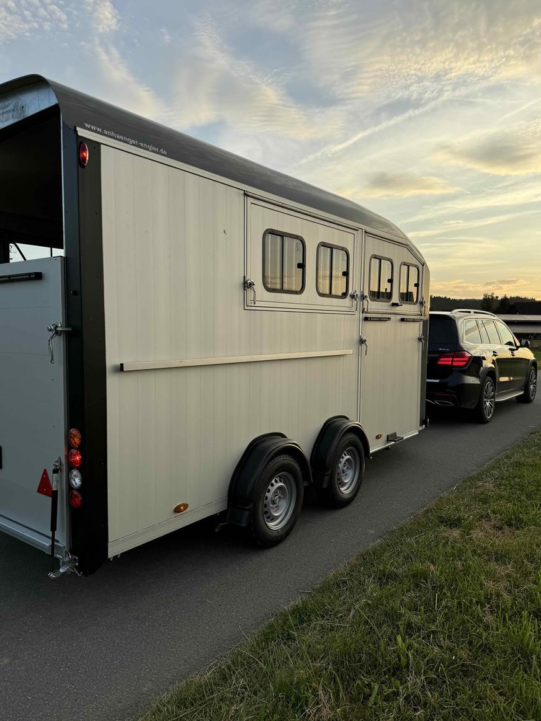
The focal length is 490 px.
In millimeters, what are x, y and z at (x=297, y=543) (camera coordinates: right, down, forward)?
(226, 1531, 4119)

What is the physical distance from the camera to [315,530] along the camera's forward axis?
14.3ft

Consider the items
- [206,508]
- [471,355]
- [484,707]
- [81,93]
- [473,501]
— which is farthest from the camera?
[471,355]

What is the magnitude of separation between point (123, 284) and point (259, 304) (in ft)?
4.13

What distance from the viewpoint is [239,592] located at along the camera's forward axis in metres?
3.34

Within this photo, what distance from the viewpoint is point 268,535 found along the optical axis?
3.90 meters

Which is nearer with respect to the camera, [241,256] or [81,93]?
[81,93]

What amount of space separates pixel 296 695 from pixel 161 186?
9.37ft

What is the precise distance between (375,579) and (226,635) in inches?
39.7

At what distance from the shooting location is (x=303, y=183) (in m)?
4.47

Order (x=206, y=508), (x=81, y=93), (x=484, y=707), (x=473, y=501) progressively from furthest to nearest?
(x=473, y=501), (x=206, y=508), (x=81, y=93), (x=484, y=707)

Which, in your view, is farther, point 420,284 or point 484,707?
point 420,284

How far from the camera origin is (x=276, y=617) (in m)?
2.92

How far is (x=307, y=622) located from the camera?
2.81 meters

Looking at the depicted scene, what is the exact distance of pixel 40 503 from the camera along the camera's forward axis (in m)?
3.04

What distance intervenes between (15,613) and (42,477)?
2.88ft

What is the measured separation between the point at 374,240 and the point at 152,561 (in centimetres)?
383

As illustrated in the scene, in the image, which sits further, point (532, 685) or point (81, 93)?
point (81, 93)

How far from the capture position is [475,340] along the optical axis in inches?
348

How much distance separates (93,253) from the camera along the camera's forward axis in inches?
107

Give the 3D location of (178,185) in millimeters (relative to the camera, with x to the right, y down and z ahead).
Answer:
(-599, -1146, 3212)

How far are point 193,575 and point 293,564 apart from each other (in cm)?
75

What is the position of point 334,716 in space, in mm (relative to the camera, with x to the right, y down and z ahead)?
(266, 1487, 2058)
